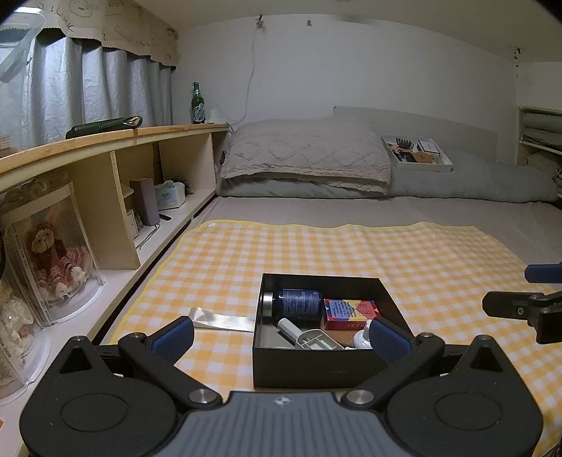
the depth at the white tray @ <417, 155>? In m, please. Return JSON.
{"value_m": 1.181}

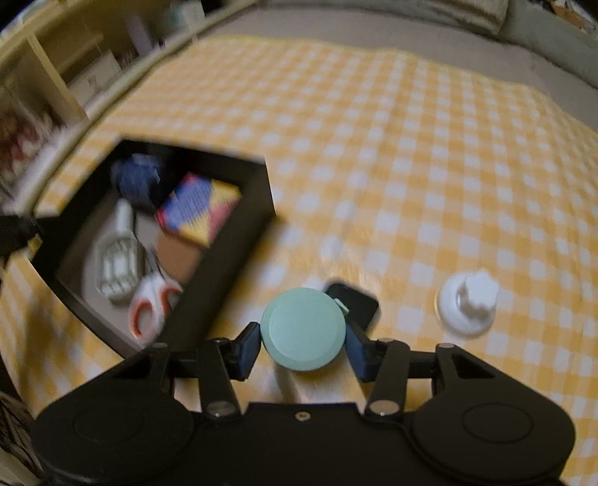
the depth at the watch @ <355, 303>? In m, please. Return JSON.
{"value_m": 0.204}

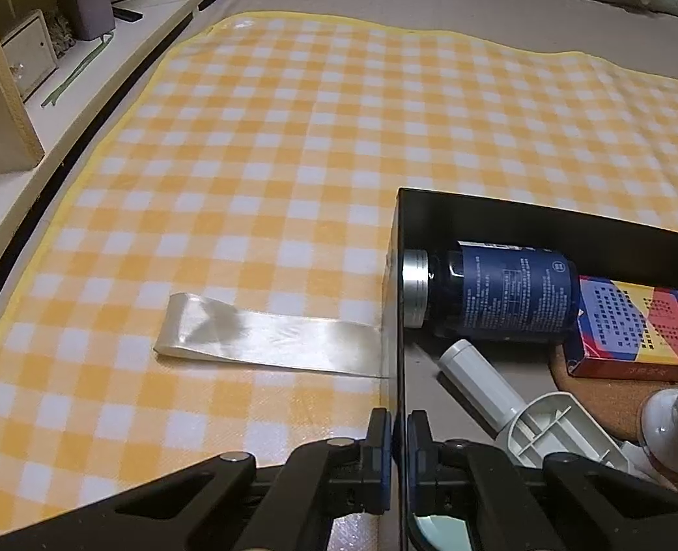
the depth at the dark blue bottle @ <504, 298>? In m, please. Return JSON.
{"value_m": 0.220}

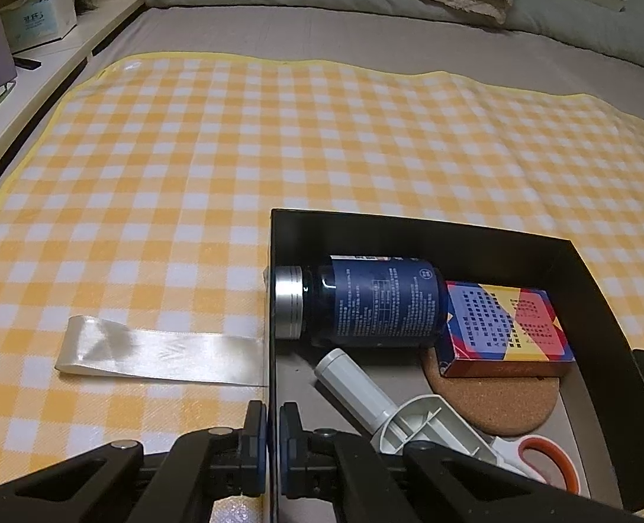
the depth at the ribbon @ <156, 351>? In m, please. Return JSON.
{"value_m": 0.228}

